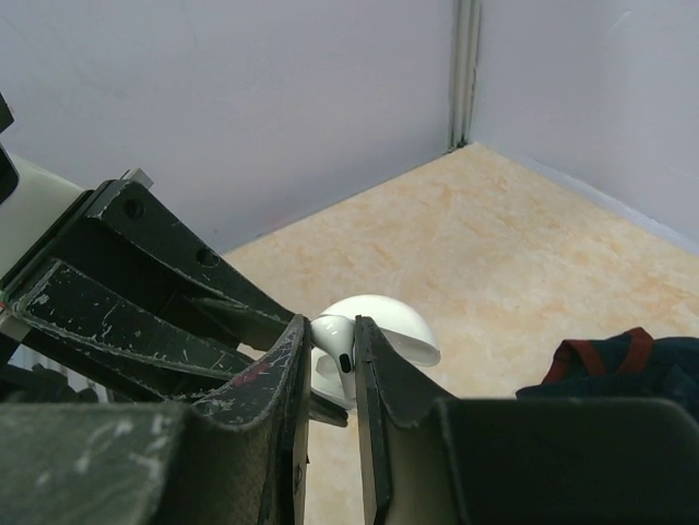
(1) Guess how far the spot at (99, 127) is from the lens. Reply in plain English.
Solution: Along the camera's viewing axis, the spot at (99, 127) is 21.7 inches out.
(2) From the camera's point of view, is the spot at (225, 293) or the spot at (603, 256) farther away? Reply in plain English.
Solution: Between the spot at (603, 256) and the spot at (225, 293), the one lying at greater depth is the spot at (603, 256).
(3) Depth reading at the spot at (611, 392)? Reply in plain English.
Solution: The distance from the camera to the spot at (611, 392) is 15.7 inches.
